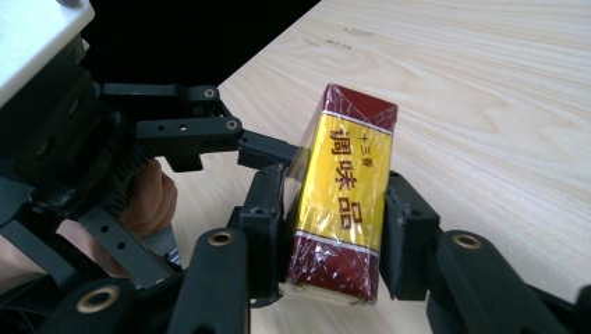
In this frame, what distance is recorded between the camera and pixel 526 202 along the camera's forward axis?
15.9cm

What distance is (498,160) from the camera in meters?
0.179

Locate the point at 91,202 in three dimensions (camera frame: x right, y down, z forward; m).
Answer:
(-0.088, 0.015, 0.130)

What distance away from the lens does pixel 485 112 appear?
204 millimetres

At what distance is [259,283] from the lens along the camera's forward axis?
0.077m

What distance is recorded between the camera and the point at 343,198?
0.271 ft

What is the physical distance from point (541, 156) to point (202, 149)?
0.186 m

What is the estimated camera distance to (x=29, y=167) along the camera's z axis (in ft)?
0.360

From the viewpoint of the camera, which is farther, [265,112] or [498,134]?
[265,112]

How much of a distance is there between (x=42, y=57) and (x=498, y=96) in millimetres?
244

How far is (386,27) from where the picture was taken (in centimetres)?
32.6

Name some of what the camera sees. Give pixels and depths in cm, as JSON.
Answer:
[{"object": "box", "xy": [344, 202], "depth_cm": 8.2}]

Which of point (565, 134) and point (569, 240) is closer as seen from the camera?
point (569, 240)

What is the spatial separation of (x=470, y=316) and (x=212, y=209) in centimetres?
25.2

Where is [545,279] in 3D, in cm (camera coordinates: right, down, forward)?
(11.4, 5.1, 13.6)

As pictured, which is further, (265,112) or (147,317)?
(265,112)

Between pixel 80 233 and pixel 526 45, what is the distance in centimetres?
30.3

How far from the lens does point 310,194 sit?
8.3 cm
